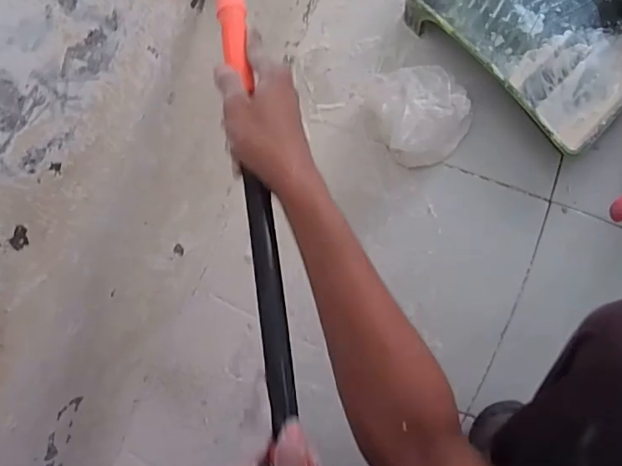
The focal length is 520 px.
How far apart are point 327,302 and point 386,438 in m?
0.121

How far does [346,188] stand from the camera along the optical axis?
2.429 ft

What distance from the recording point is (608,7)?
25.02 inches

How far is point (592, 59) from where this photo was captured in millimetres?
654

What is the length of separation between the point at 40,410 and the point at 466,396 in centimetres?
54.1

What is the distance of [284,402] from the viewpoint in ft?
1.233

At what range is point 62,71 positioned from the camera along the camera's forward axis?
1.315ft

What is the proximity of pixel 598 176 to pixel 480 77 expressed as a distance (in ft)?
0.734

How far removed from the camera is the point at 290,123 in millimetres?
404

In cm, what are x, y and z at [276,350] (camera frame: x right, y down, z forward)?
(-2.4, 9.0, 38.7)

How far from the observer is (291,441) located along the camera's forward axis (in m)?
0.351

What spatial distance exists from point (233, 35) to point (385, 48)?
1.179 feet

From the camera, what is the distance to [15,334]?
18.44 inches

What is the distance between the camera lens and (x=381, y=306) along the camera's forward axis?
396 millimetres

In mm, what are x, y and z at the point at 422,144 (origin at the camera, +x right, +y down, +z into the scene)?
(143, -108, 637)

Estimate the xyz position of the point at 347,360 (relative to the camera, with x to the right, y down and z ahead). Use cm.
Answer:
(3.1, 10.1, 40.1)

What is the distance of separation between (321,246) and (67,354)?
0.367 m
